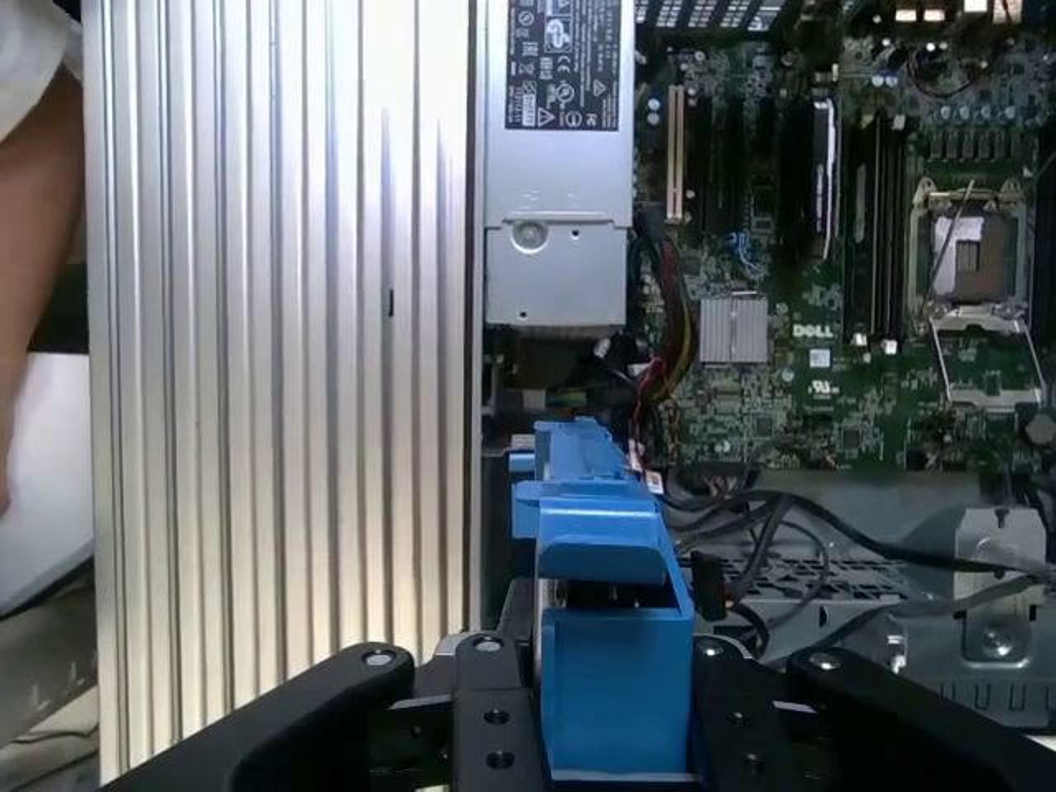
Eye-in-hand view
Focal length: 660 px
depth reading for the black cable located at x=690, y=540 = 17.6 inches
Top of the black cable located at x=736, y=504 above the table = 0.8 inches
